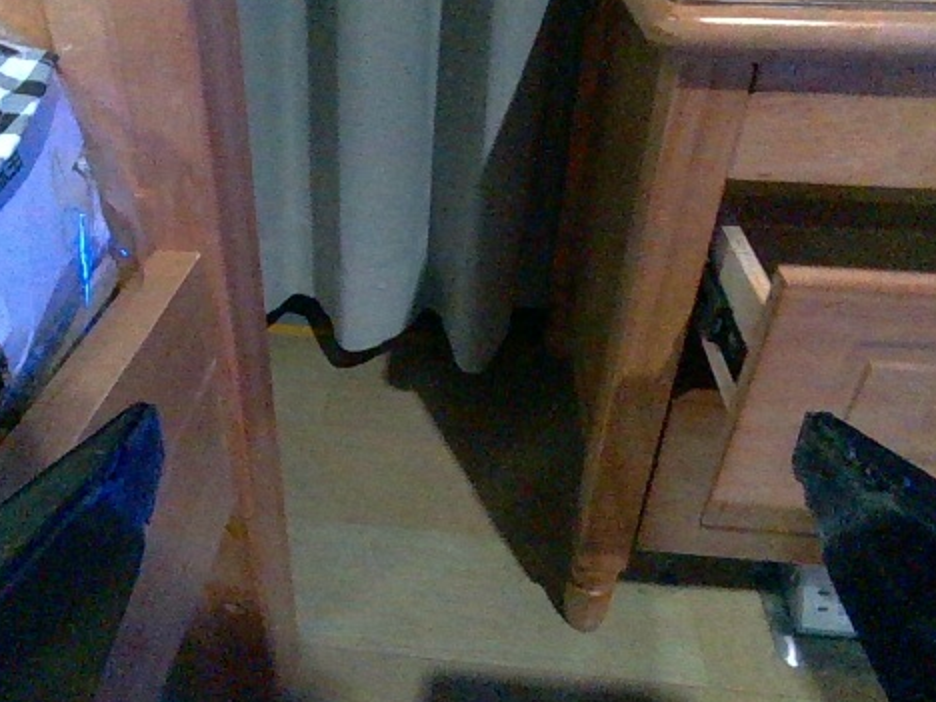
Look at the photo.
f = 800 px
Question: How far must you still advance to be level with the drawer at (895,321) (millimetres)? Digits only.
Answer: 224

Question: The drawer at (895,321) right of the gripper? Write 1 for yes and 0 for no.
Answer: 1

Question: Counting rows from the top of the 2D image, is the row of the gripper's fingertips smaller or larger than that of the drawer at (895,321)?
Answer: larger

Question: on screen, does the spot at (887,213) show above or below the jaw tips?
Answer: above

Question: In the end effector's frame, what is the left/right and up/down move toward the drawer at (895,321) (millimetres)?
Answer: right 216, down 131

